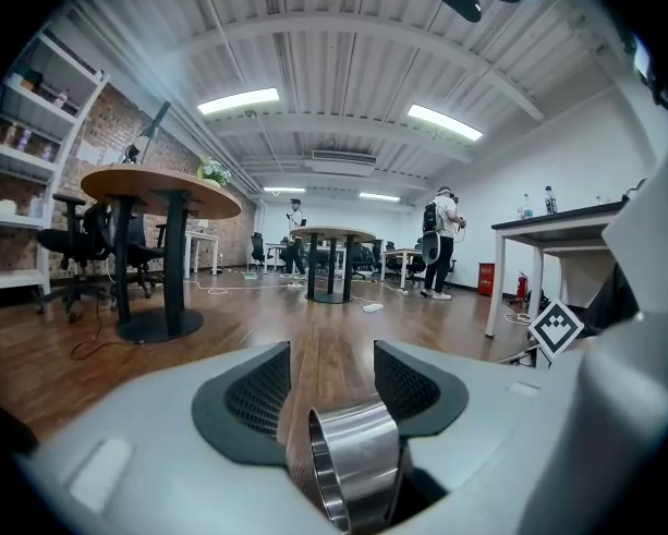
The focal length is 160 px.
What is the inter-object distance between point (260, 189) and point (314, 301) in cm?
455.8

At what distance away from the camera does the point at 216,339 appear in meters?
0.696

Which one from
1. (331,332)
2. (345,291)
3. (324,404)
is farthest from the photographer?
(345,291)

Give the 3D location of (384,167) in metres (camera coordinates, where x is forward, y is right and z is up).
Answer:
(3.850, 1.344, 2.670)

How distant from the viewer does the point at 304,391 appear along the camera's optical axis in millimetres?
469

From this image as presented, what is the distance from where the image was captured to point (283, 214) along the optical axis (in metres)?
5.197

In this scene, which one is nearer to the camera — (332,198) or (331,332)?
(331,332)

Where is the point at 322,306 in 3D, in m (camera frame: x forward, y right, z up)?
(1.523, -0.113, -0.372)

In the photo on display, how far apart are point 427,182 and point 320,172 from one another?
3083mm

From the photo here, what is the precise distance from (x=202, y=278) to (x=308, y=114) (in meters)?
3.320

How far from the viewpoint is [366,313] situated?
4.588 ft

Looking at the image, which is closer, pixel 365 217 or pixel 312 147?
pixel 312 147

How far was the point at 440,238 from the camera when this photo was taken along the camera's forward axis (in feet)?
6.757

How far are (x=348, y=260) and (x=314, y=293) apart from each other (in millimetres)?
603

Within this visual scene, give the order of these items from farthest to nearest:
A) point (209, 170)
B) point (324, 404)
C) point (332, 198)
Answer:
1. point (332, 198)
2. point (209, 170)
3. point (324, 404)

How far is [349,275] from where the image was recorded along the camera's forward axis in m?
1.781

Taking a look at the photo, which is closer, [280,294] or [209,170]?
[209,170]

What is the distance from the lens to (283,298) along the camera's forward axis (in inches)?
67.74

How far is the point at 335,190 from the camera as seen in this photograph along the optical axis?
5053 mm

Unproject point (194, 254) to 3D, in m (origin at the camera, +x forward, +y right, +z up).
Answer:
(2.735, -2.841, 0.250)

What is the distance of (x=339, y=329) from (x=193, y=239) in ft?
11.246

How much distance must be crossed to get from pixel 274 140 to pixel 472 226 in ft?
15.059

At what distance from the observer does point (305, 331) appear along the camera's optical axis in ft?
3.115
